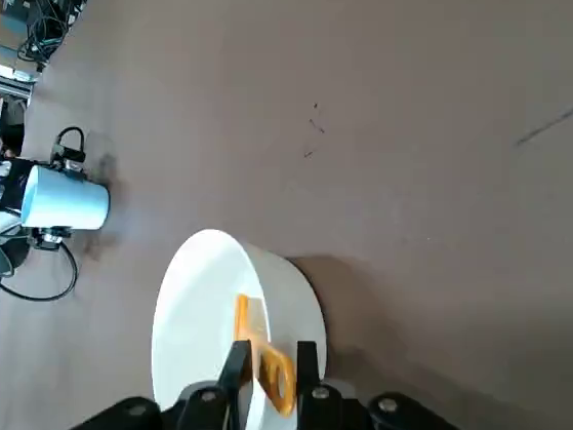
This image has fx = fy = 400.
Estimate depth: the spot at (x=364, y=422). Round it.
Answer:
Around 10 centimeters
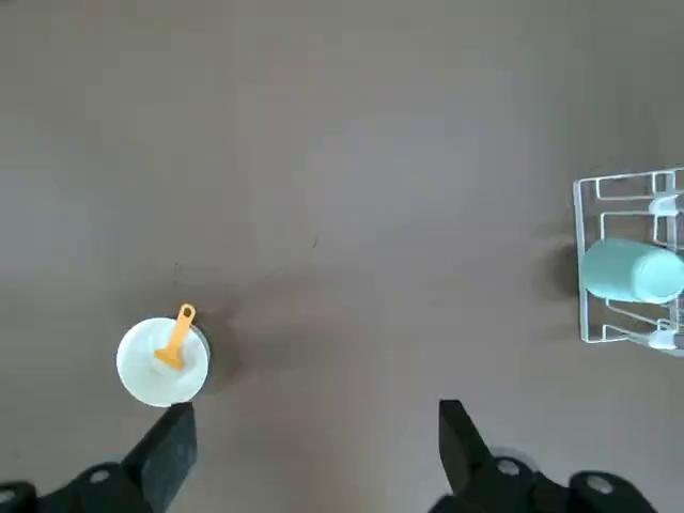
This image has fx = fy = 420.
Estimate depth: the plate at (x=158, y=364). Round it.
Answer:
Around 57 centimeters
